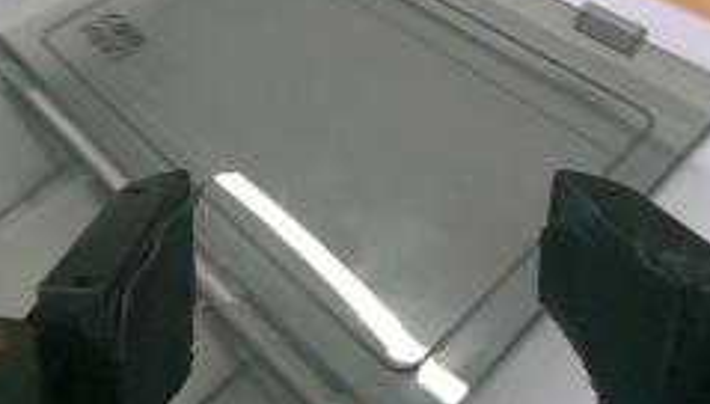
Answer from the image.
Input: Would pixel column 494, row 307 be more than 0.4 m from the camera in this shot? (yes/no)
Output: No.
